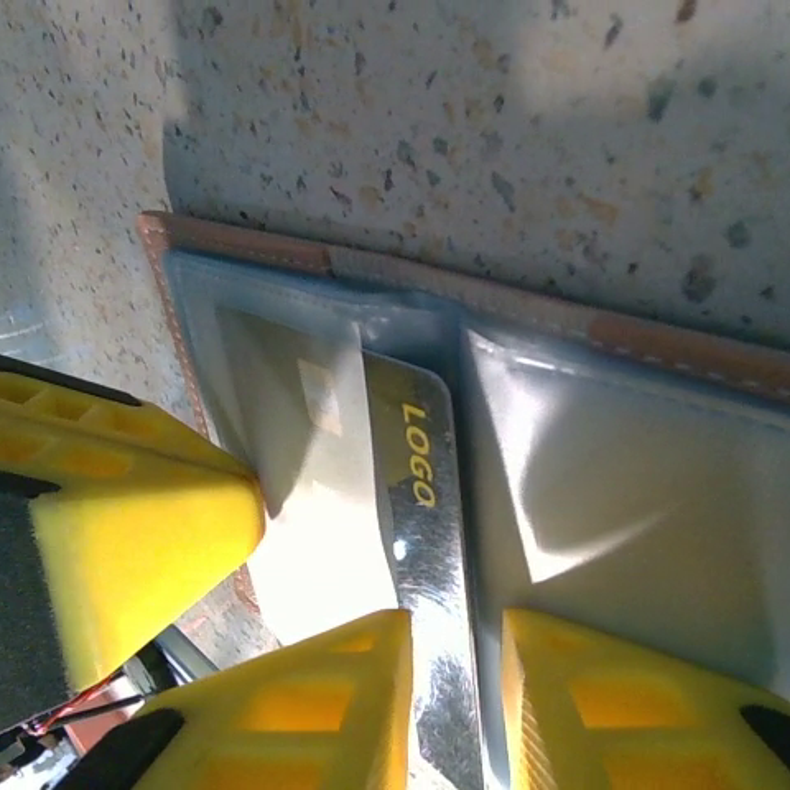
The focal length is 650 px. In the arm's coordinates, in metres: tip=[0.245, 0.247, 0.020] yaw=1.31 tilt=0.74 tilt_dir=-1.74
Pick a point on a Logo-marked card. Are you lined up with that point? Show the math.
Logo-marked card: at (412, 450)
Where the gripper would land if lowered vertically: (471, 627)
Error right in the image ≈ -0.010 m
Error up in the image ≈ 0.027 m
Image right, in the arm's axes = (cos(yaw), sin(yaw)) = (cos(1.31), sin(1.31)) = (0.258, 0.966)
Image up, in the arm's axes = (-sin(yaw), cos(yaw)) = (-0.966, 0.258)
Move = error right × image right + error up × image up = -0.010 × (0.258, 0.966) + 0.027 × (-0.966, 0.258) = (-0.029, -0.003) m
Goal = tip + move = (0.245, 0.247) + (-0.029, -0.003) = (0.216, 0.244) m
Distance to move = √((-0.029)² + (-0.003)²) = 0.029 m
Lined up (within 0.02 m)? 0.029 ≥ 0.02, so no
